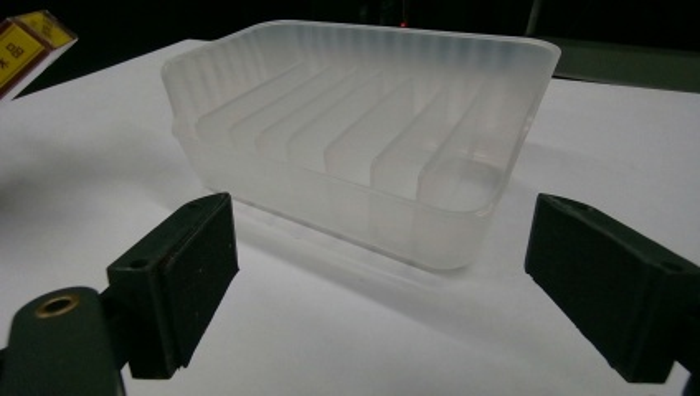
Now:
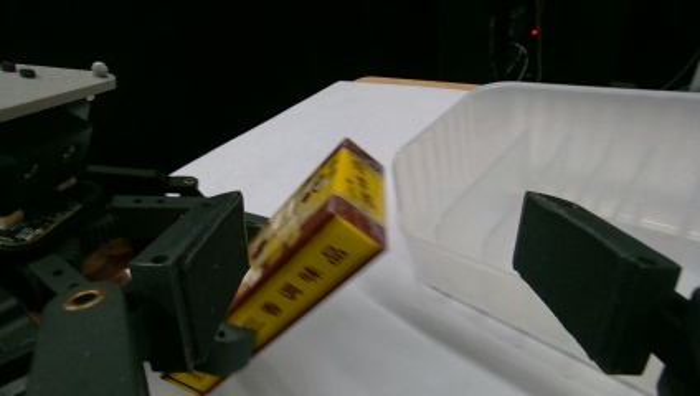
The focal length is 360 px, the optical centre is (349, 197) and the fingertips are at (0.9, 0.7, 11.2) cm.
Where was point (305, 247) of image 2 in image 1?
out of view
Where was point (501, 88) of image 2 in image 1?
[281, 25]
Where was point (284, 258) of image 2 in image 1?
out of view
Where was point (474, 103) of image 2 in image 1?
[258, 37]
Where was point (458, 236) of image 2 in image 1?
[215, 128]
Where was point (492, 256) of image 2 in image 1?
[240, 138]
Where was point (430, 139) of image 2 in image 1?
[206, 57]
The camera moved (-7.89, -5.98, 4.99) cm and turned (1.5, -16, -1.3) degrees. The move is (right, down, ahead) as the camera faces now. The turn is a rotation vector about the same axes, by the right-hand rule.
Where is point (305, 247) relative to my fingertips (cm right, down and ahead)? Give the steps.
Same point in image 1: out of view, so can't triangulate
Depth ~ 11.3 cm
Right of the camera = (x - centre x) * depth / focal length = (305 - 349) * 11.3 / 360 = -1.4 cm
Down from the camera = (y - centre y) * depth / focal length = (247 - 197) * 11.3 / 360 = 1.6 cm
Offset = (right, down, depth) - fingertips = (-1.4, 1.6, 11.3) - (0.9, 0.7, 11.2) = (-2.3, 0.9, 0.1) cm
Between the fingers? maybe
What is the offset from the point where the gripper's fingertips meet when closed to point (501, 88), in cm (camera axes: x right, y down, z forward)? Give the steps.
Same point in image 1: (281, 25)
Lens distortion: small
Corrected for the turn = (281, 25) rotated by (-1.5, 16, 1.3) degrees = (386, 38)
Parallax in x = 386 - 501 = -115 px
Pixels from centre = 386 - 349 = 37 px
Depth = (focal length * move right - pixels from centre * move ahead) / parallax = (360 * (-7.89) - 37 * 4.99) / (-115) = (-2840.4 - 184.63) / (-115) = -3025.03 / (-115) = 26.3 cm
Right of the camera ~ 11.2 cm
Down from the camera ~ -8.1 cm
Offset = (right, down, depth) - fingertips = (11.2, -8.1, 26.3) - (0.9, 0.7, 11.2) = (10.3, -8.8, 15.1) cm
Between the fingers? no
